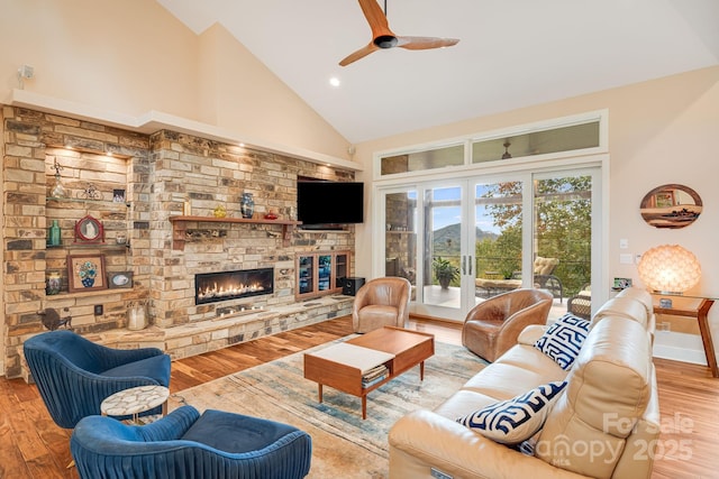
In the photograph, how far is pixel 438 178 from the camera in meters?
5.83

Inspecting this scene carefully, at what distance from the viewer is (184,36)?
4895mm

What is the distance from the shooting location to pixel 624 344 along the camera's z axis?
4.04 ft

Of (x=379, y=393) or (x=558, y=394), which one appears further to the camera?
(x=379, y=393)

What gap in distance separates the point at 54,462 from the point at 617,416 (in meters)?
3.09

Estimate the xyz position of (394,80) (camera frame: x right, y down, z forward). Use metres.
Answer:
(0.51, -2.28, 5.08)

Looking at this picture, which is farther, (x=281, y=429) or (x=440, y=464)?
(x=281, y=429)

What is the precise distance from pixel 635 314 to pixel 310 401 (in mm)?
2388

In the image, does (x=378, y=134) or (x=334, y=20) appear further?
(x=378, y=134)

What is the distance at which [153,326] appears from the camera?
14.2 ft

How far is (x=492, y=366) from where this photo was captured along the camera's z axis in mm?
2619

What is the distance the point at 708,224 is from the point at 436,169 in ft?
10.9

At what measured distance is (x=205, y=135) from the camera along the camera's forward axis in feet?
14.6

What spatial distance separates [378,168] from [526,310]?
3.82 m

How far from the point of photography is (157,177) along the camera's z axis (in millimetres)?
4289

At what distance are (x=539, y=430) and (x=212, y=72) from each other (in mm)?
5303

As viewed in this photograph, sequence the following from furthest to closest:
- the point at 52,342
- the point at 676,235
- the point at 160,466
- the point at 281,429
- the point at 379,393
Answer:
the point at 676,235 > the point at 379,393 > the point at 52,342 > the point at 281,429 > the point at 160,466

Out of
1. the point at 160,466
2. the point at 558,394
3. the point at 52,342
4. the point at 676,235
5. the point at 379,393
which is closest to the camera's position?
the point at 160,466

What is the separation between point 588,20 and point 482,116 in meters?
1.83

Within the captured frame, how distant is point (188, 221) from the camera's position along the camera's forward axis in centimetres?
445

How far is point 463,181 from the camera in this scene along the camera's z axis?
5613mm

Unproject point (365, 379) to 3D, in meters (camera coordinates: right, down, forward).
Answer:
(0.05, 1.06, 2.68)

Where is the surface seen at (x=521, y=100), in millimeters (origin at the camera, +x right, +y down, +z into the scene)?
(2222, -1907, 4871)
